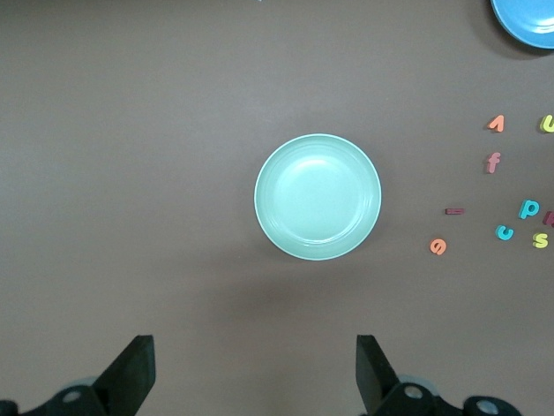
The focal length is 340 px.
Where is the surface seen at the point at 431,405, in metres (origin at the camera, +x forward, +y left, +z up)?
(0.097, -0.045, -0.057)

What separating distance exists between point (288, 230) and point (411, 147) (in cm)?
23.7

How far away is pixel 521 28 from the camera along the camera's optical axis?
51.5 centimetres

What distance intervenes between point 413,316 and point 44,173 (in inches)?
25.88

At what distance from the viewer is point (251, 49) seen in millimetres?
528

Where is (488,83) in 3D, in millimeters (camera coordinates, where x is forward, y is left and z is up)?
(533, -331, 195)

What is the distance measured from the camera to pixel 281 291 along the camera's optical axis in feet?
1.885

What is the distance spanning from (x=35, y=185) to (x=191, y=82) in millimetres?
306

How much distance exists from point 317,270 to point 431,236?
198 mm

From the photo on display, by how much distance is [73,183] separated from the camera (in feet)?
1.815

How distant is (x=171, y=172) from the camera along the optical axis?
55.1 centimetres

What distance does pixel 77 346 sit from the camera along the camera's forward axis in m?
0.588

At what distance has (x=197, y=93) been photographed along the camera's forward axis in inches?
21.09

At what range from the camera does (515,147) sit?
544 mm

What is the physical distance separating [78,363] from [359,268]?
0.517m

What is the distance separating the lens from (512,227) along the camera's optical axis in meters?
0.561

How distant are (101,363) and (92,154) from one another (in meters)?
0.362

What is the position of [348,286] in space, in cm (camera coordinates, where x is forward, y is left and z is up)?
(57.3, -12.1, -13.2)

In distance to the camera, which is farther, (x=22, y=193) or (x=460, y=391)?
(x=460, y=391)

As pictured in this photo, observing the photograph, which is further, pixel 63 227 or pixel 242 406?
pixel 242 406
